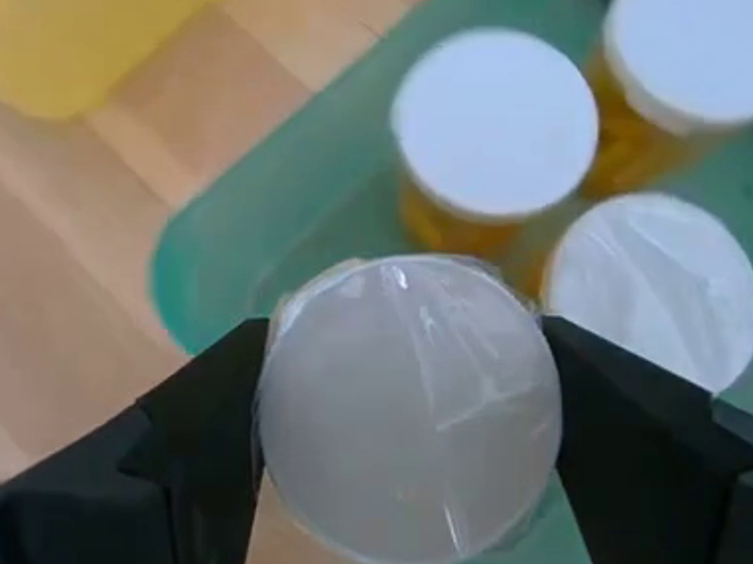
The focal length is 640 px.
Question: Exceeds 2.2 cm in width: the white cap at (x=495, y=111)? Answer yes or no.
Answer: yes

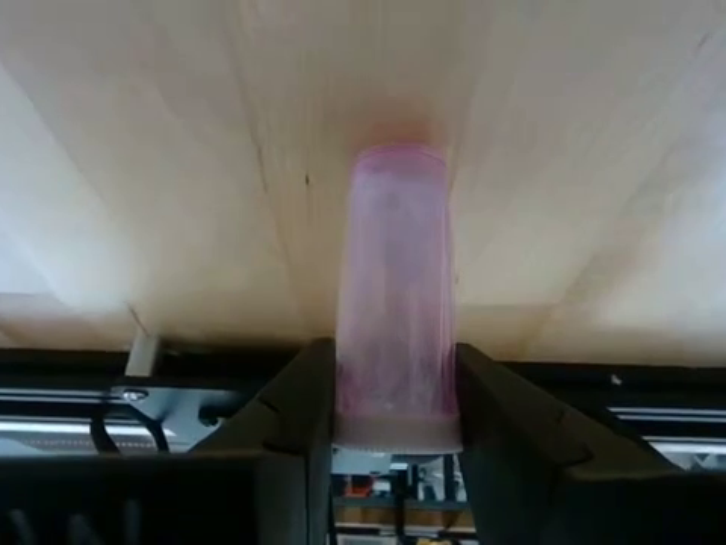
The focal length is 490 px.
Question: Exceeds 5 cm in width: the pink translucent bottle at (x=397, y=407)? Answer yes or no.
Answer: no

